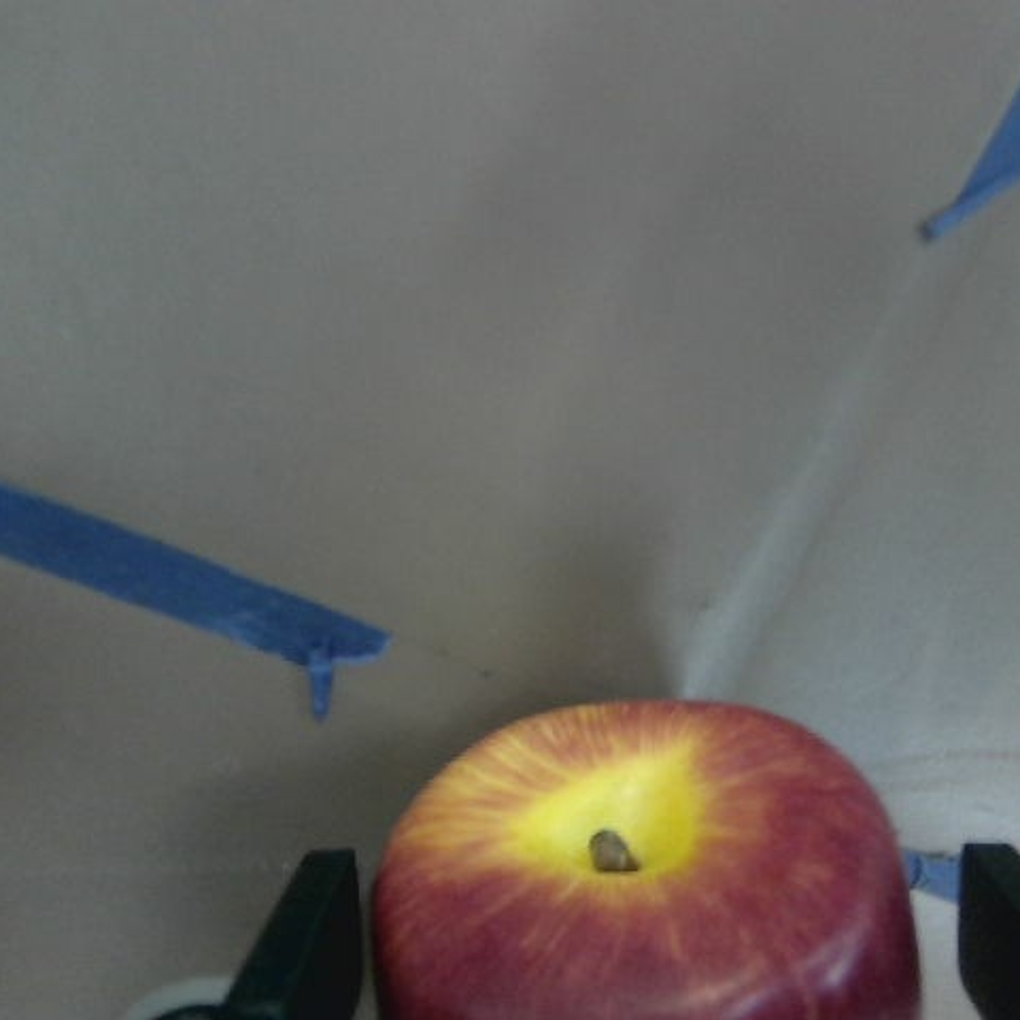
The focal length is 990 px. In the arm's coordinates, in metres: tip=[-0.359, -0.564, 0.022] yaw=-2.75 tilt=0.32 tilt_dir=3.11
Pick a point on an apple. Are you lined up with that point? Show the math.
Apple: pixel (647, 885)
Spot straight below the gripper: (620, 817)
Gap right in the picture ≈ -0.013 m, ignoring height (the point only appears right of the landing spot because of the viewpoint)
Gap up in the picture ≈ 0.021 m, ignoring height (the point only appears below the landing spot because of the viewpoint)
Picture right, in the arm's axes = (cos(yaw), sin(yaw)) = (cos(-2.75), sin(-2.75)) = (-0.924, -0.382)
Picture up, in the arm's axes = (-sin(yaw), cos(yaw)) = (0.382, -0.924)
Move = gap right × picture right + gap up × picture up = -0.013 × (-0.924, -0.382) + 0.021 × (0.382, -0.924) = (0.020, -0.014) m
Goal = tip + move = (-0.359, -0.564) + (0.020, -0.014) = (-0.339, -0.578) m
Distance to move = √(0.020² + (-0.014)²) = 0.024 m
Lined up (within 0.02 m)? 0.024 ≥ 0.02, so no
